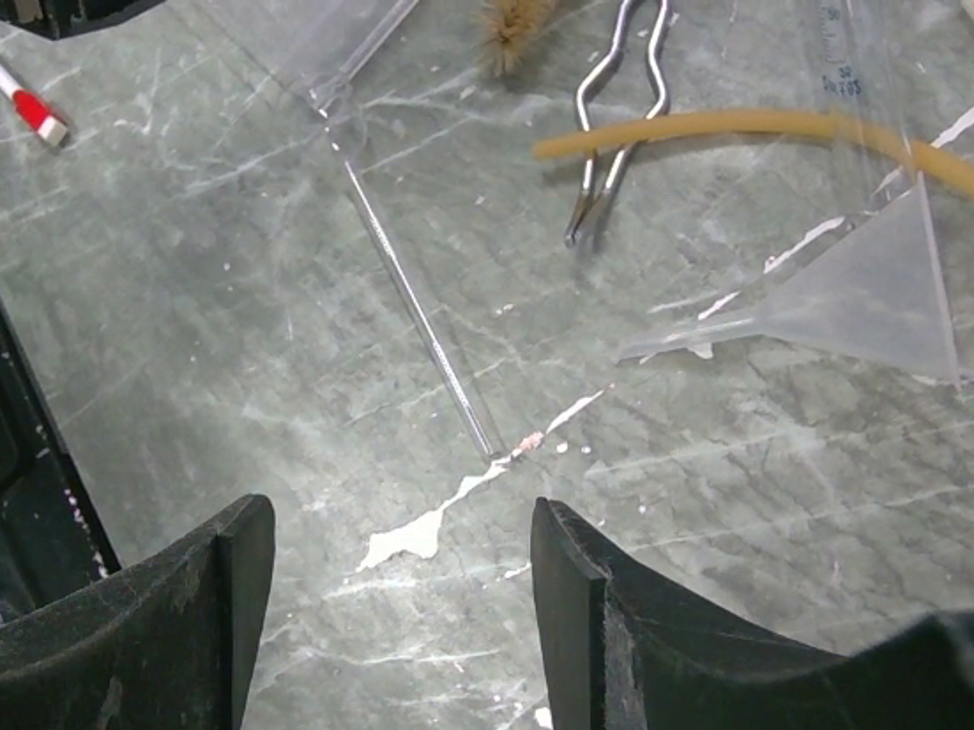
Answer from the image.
- Would the fingertips move past the brown brush near column 513, row 36 with the gripper advancing 100mm?
A. No
B. Yes
- A
- Is the tubing near column 762, row 122 to the left or right of the brown brush near column 513, row 36 in the image?
A. right
B. left
- A
- With a forward move of 320mm, do the fingertips end up beyond where they'd be level with the tubing near column 762, row 122?
A. No
B. Yes
- B
